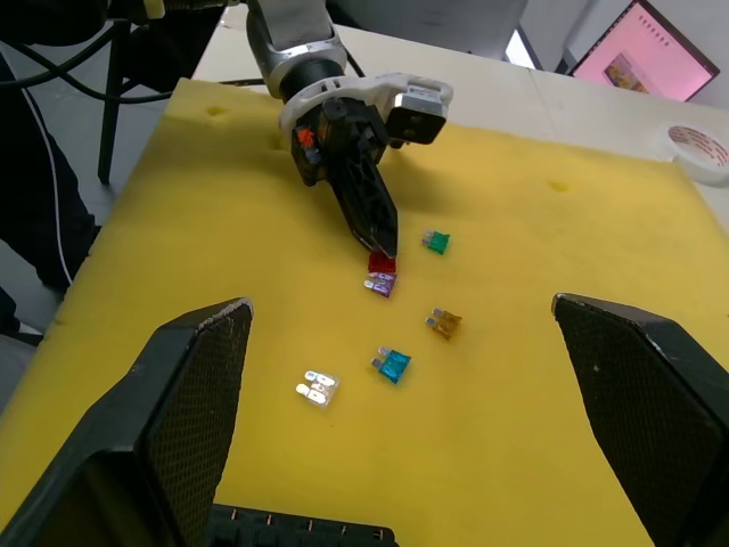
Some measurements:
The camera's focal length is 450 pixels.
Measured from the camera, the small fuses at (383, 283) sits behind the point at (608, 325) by 8.2 inches.
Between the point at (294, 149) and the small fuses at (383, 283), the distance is 4.5 inches.
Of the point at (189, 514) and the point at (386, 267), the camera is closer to the point at (189, 514).
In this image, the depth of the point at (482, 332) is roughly 11.3 inches.
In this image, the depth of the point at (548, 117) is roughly 20.9 inches.
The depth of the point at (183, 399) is 2.5 inches.
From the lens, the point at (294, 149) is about 12.3 inches away.
